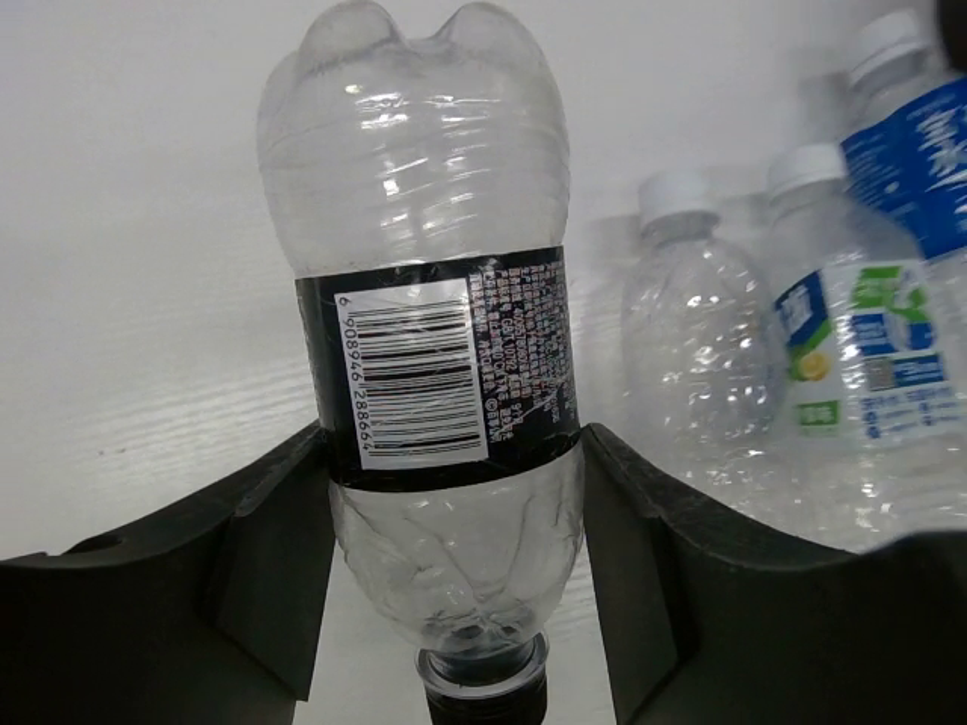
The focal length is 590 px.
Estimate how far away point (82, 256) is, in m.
0.238
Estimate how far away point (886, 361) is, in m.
0.221
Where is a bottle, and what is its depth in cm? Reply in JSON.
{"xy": [414, 154], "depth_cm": 10.4}
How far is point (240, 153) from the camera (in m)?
0.254
